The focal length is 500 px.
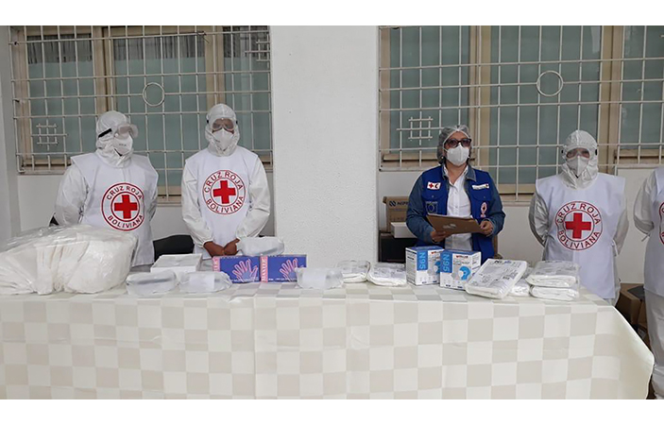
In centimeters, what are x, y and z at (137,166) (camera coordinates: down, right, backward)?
(-23, -96, -247)

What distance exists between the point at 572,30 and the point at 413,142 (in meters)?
1.33

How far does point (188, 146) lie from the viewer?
3807 mm

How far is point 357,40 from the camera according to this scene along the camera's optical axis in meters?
2.32

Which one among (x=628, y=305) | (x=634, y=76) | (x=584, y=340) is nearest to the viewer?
(x=584, y=340)

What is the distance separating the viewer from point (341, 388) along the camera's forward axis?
4.72 feet

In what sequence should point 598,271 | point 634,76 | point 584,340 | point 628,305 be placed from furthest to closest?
point 634,76, point 628,305, point 598,271, point 584,340

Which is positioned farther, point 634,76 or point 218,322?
point 634,76

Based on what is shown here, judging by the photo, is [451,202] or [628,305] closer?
[451,202]

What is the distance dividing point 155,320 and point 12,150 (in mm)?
3133

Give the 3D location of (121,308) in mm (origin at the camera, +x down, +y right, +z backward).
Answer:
(276, -607, -1442)

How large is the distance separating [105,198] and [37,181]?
1938 millimetres

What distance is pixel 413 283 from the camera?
5.15ft

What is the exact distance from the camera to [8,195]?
12.4 feet

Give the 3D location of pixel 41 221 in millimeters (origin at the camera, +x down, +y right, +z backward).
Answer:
(70, -2275, -3912)

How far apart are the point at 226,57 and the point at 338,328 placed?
9.24 feet

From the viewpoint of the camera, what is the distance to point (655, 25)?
136 inches

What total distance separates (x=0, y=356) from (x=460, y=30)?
328cm

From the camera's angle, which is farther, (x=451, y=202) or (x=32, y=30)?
(x=32, y=30)

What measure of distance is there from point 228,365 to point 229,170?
1.16 metres

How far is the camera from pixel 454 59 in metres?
3.58

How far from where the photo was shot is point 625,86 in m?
3.47

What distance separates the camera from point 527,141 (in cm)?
360
